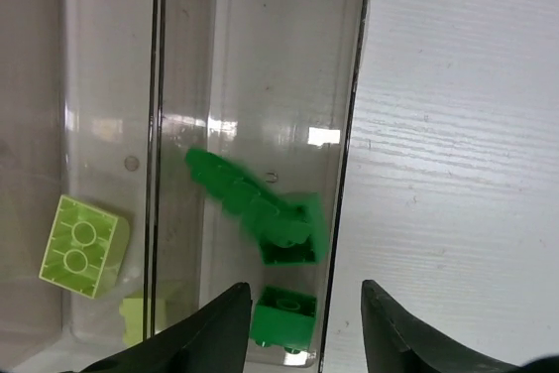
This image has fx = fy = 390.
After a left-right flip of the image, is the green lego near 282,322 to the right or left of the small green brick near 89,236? left
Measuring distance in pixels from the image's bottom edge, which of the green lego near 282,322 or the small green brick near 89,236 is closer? the green lego
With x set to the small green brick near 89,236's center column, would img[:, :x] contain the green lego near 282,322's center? no
